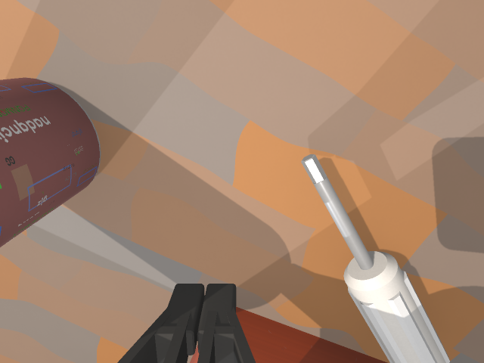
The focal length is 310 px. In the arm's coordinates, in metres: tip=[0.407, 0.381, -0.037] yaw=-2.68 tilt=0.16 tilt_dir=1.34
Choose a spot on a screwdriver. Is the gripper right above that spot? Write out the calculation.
Screwdriver: pixel (381, 288)
Going straight down, the gripper lands at: (223, 236)
Gap right in the picture ≈ 0.067 m
Gap up in the picture ≈ -0.005 m
Picture right, in the arm's axes = (cos(yaw), sin(yaw)) = (cos(-2.68), sin(-2.68)) = (-0.895, -0.445)
Picture up, in the arm's axes = (-sin(yaw), cos(yaw)) = (0.445, -0.895)
Move = gap right × picture right + gap up × picture up = 0.067 × (-0.895, -0.445) + (-0.005) × (0.445, -0.895) = (-0.062, -0.025) m
Goal = tip + move = (0.407, 0.381) + (-0.062, -0.025) = (0.345, 0.356) m
Length of the move = √((-0.062)² + (-0.025)²) = 0.067 m
Lined up (within 0.02 m)? 0.067 ≥ 0.02, so no
